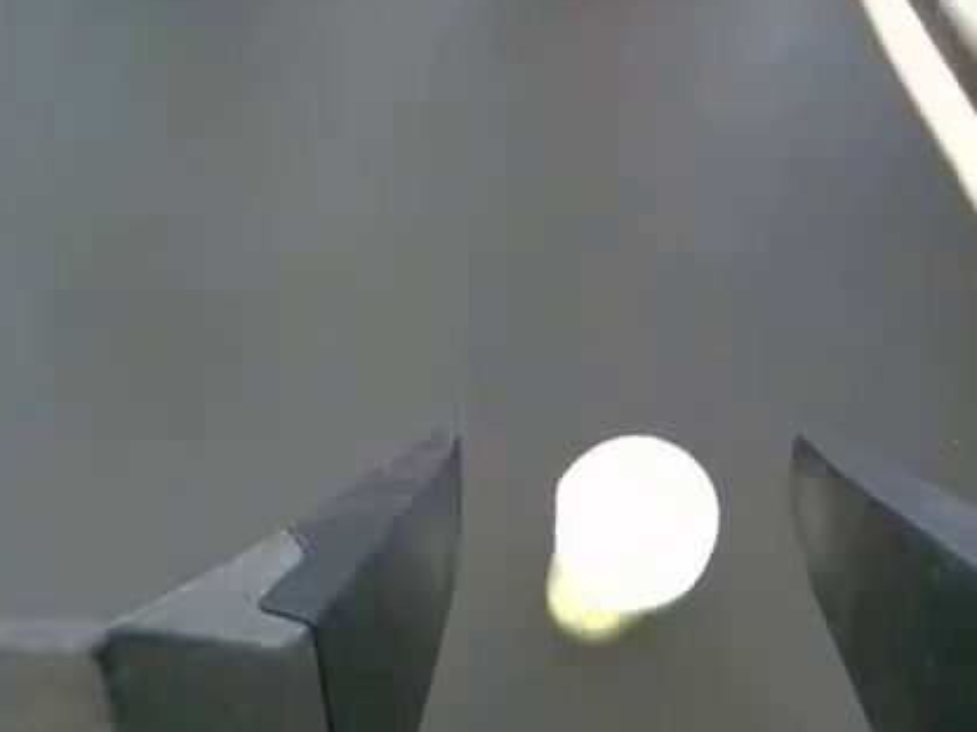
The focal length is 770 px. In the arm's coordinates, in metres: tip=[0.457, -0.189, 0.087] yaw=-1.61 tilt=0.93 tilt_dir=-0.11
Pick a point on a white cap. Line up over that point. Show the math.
White cap: pixel (632, 518)
Going straight down, the gripper lands at: (600, 524)
Error right in the image ~ 0.005 m
Error up in the image ~ 0.000 m
Image right, in the arm's axes = (cos(yaw), sin(yaw)) = (cos(-1.61), sin(-1.61)) = (-0.039, -0.999)
Image up, in the arm's axes = (-sin(yaw), cos(yaw)) = (0.999, -0.039)
Move = error right * image right + error up * image up = 0.005 * (-0.039, -0.999) + 0.000 * (0.999, -0.039) = (0.000, -0.005) m
Target = tip + move = (0.457, -0.189) + (0.000, -0.005) = (0.457, -0.194) m
Distance to move = sqrt(0.000**2 + (-0.005)**2) = 0.005 m
Lined up before moving (within 0.02 m)? 0.005 < 0.02, so yes
